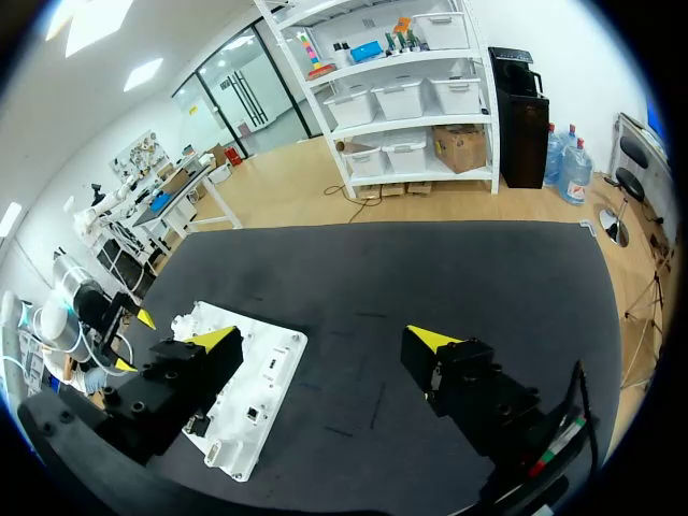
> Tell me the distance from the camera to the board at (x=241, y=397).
Somewhere near 10.3 in.
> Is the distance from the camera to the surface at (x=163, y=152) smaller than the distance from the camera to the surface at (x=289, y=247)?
No.
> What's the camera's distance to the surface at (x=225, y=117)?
Its depth is about 110.4 in.
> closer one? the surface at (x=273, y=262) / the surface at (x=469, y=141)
Looks like the surface at (x=273, y=262).
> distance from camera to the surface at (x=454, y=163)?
The surface at (x=454, y=163) sits about 46.7 in away.
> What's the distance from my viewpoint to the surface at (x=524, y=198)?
It's 41.4 in away.
